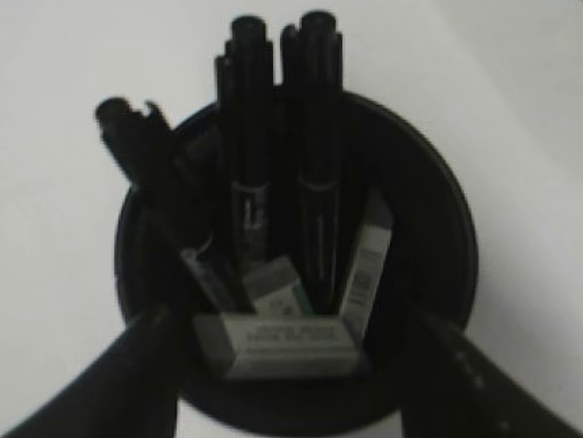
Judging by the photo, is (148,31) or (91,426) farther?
(148,31)

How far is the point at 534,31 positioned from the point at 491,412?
0.225 meters

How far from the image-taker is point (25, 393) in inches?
10.16

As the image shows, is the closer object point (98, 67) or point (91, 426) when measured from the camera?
point (91, 426)

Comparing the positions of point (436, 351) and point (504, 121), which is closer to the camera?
point (436, 351)

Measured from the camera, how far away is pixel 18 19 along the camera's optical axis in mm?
296

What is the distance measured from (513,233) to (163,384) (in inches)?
7.13

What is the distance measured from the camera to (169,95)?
285 millimetres

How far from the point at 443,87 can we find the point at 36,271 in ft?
0.589

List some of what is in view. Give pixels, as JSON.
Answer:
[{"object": "white eraser", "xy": [279, 340]}, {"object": "pen holder", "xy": [436, 230]}]

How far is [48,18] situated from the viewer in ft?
0.978

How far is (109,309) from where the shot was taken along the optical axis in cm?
26.5

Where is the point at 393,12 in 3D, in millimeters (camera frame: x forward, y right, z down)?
(279, 43, -87)

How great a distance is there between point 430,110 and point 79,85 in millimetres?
151

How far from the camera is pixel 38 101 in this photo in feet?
0.936

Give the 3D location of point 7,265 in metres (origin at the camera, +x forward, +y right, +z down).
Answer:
(0.268, -0.114, 0.019)

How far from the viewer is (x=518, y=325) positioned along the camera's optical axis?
249 millimetres

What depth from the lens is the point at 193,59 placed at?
288 mm
